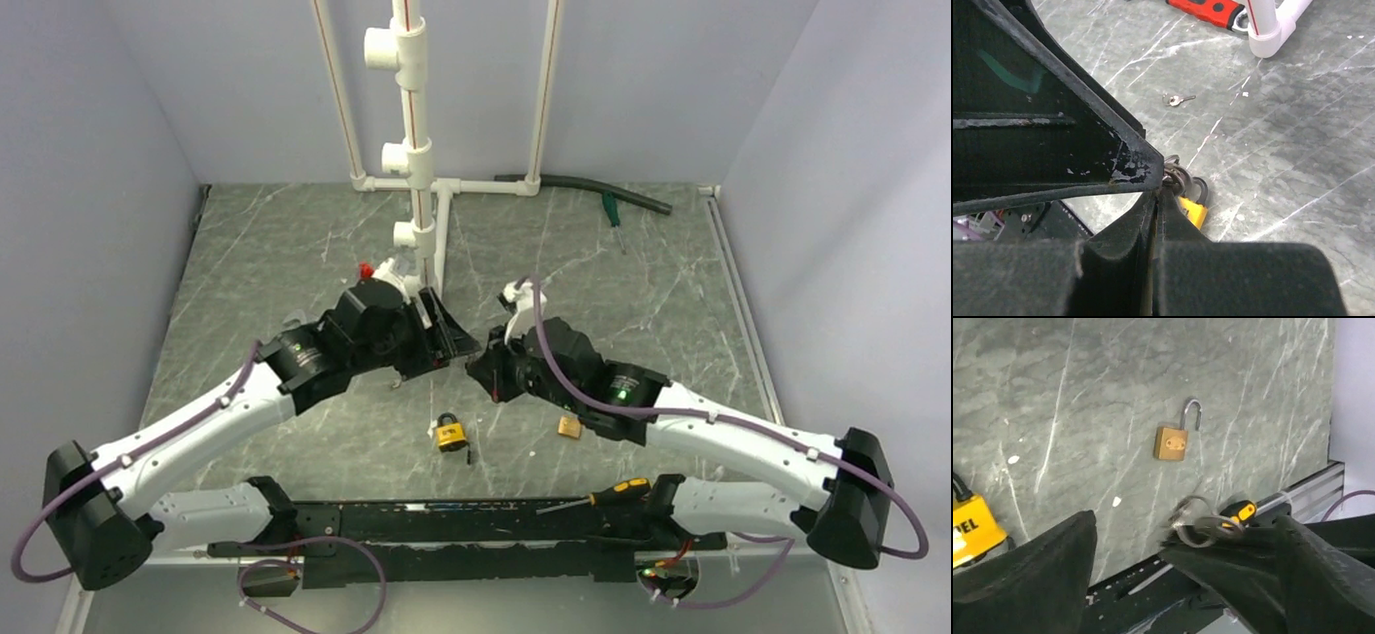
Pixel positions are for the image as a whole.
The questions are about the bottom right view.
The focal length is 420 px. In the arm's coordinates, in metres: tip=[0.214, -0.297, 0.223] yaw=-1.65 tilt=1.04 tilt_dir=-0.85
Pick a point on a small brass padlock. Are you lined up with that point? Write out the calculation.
Small brass padlock: pixel (1172, 440)
Where the gripper would land if it went straight down: (958, 452)
Gap right in the picture: about 0.187 m
Gap up in the picture: about -0.010 m (measured parallel to the ground, though from here the point appears above the landing spot)
Picture right, in the arm's axes = (cos(yaw), sin(yaw)) = (cos(-1.65), sin(-1.65)) = (-0.079, -0.997)
Picture up, in the arm's axes = (-sin(yaw), cos(yaw)) = (0.997, -0.079)
Move = gap right * picture right + gap up * picture up = 0.187 * (-0.079, -0.997) + (-0.010) * (0.997, -0.079) = (-0.025, -0.186) m
Target = tip + move = (0.214, -0.297) + (-0.025, -0.186) = (0.189, -0.483) m
Distance to move = sqrt((-0.025)^2 + (-0.186)^2) = 0.188 m
Lined up (within 0.02 m)? 0.188 >= 0.02, so no
